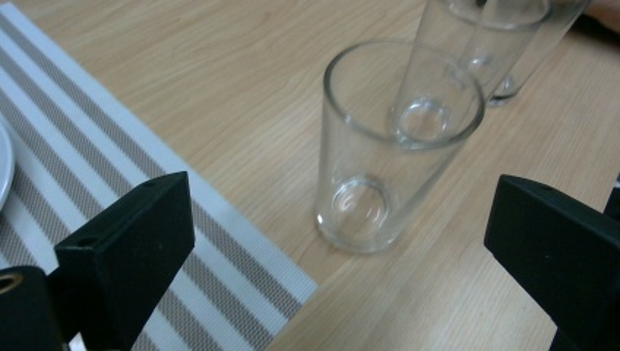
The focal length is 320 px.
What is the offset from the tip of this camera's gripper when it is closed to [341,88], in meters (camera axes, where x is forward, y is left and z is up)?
(0.034, -0.005, 0.047)

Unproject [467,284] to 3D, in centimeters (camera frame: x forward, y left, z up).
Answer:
(19.1, -9.6, -6.6)

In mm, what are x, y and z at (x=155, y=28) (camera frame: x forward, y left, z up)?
(324, 157, 151)

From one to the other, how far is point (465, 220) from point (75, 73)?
0.344 metres

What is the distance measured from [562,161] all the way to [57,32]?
0.472 meters

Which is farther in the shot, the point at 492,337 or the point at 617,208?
the point at 617,208

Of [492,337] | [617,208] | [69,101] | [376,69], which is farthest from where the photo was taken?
[69,101]

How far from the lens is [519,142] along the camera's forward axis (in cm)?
25.5

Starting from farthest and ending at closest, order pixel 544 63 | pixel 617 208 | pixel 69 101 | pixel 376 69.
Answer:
pixel 544 63, pixel 69 101, pixel 617 208, pixel 376 69

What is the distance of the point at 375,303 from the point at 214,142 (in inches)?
6.35

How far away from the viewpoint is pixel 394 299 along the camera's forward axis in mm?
185

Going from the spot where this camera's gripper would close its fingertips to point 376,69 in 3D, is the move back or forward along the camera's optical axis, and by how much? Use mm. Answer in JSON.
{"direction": "forward", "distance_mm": 38}

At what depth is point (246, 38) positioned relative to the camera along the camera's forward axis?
0.318 m

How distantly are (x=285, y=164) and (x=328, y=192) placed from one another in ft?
0.275

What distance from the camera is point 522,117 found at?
0.270 m

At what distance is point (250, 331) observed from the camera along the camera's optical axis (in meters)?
0.173

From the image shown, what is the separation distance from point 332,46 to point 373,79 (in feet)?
0.592

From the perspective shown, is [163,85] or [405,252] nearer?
[405,252]

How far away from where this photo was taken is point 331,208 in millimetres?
166

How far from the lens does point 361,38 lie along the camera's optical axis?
32.5 centimetres

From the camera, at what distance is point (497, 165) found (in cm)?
24.1

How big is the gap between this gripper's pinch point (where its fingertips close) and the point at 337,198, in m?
0.041

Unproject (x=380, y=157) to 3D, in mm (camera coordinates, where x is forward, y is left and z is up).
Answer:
(115, -26, 6)

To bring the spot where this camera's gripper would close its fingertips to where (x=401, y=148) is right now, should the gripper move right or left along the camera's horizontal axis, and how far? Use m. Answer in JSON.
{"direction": "right", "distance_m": 0.021}

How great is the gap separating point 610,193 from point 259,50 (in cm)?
31.1

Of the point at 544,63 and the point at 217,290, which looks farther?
the point at 544,63

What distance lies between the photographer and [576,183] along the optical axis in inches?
9.22
